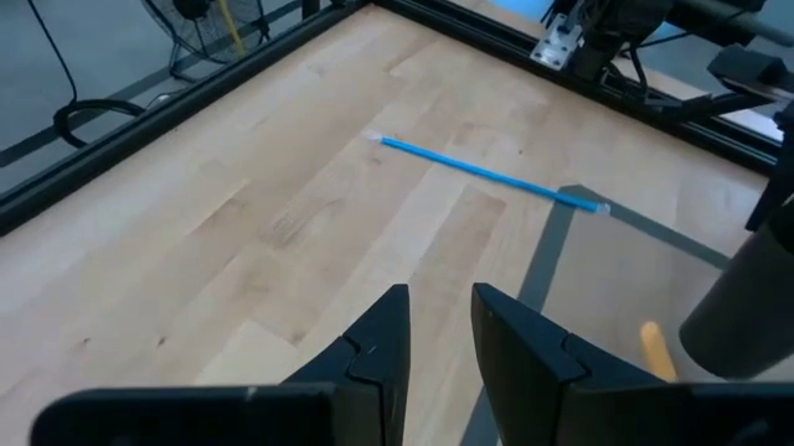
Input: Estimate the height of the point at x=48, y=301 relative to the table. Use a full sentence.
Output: Relative to the table, the height of the point at x=48, y=301 is 0.0 centimetres.
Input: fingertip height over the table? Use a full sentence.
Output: The fingertips are 22.1 centimetres off the table.
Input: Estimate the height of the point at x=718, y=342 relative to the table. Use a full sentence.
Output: The point at x=718, y=342 is 7.1 centimetres above the table.
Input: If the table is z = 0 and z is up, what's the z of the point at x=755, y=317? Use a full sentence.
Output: Relative to the table, the height of the point at x=755, y=317 is 10.5 centimetres.
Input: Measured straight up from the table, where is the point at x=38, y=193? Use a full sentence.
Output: Measured up from the table, the point at x=38, y=193 is at 1.6 centimetres.
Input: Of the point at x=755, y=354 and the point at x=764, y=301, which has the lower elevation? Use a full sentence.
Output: Of the point at x=755, y=354 and the point at x=764, y=301, the point at x=755, y=354 is lower.
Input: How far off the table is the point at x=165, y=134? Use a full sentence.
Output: Measured up from the table, the point at x=165, y=134 is at 0.0 centimetres.
